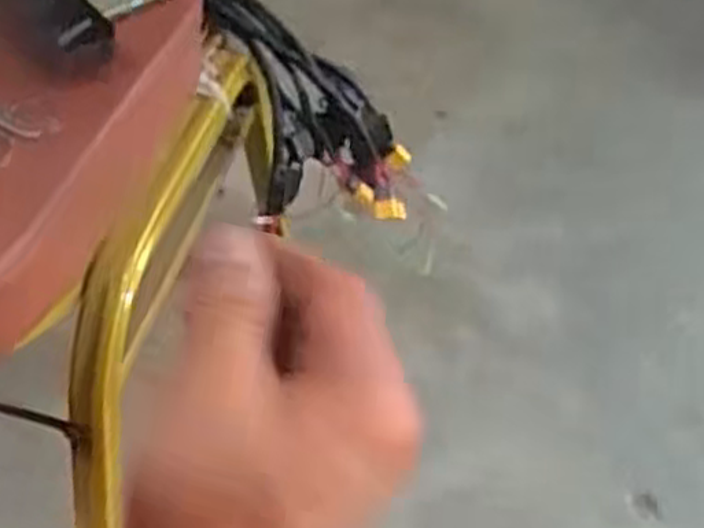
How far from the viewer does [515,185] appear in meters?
1.171

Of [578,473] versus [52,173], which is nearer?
[52,173]

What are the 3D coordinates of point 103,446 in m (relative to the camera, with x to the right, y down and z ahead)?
(-0.152, 0.112, 0.604)

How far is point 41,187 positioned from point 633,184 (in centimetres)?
72.3

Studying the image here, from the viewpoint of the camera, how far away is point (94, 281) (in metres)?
0.557

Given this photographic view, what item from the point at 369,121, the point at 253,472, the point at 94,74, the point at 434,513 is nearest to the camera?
the point at 253,472

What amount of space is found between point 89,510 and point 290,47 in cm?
34.9

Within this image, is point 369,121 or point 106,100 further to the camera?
point 369,121

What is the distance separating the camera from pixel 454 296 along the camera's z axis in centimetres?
99.8

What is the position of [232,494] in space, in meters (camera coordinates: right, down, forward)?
(-0.031, 0.060, 0.263)

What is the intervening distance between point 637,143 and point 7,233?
729 millimetres

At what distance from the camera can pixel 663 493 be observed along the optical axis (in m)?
0.889

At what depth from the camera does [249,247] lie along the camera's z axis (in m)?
0.303

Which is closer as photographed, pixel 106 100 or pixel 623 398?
pixel 106 100

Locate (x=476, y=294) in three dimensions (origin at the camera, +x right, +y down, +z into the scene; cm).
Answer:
(11.9, 2.9, 100.8)

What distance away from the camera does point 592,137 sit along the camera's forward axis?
1.101 m

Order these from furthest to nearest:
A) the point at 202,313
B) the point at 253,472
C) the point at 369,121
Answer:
1. the point at 369,121
2. the point at 202,313
3. the point at 253,472

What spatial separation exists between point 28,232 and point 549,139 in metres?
0.700

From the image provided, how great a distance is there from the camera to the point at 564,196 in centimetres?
114.9

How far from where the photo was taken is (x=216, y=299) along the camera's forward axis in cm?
29.3

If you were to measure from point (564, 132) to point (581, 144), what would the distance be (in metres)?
0.024

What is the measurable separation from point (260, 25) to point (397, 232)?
0.220 metres

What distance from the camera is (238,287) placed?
29.7 centimetres
